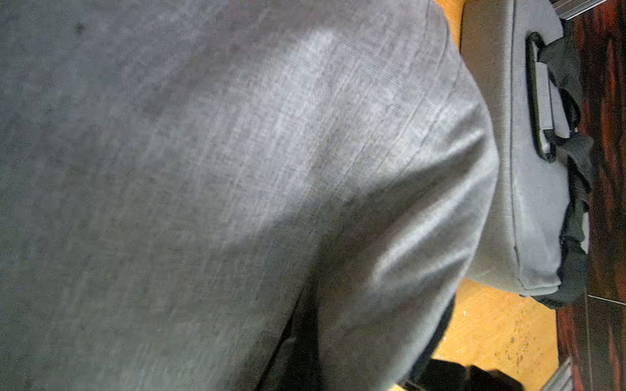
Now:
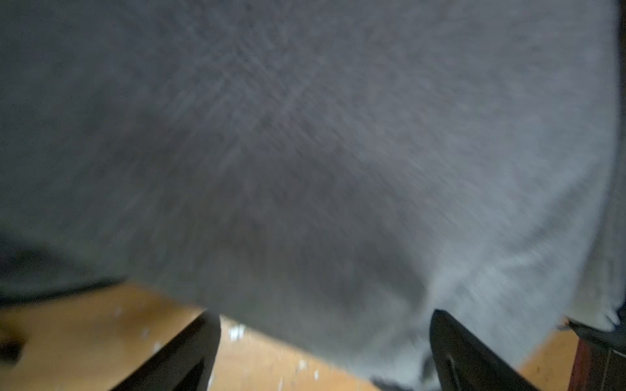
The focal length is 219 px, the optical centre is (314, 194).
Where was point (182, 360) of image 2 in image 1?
on the gripper
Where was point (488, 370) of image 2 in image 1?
on the gripper
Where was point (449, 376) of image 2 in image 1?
on the gripper
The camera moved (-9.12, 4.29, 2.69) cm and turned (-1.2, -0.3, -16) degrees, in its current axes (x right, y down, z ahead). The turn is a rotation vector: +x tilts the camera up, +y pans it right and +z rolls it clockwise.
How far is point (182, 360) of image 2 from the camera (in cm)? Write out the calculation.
Match in image 1: it moves with the camera, so can't triangulate
Depth: about 7.7 cm
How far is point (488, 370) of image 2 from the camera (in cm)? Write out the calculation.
Match in image 1: it moves with the camera, so can't triangulate
Depth: about 6.1 cm
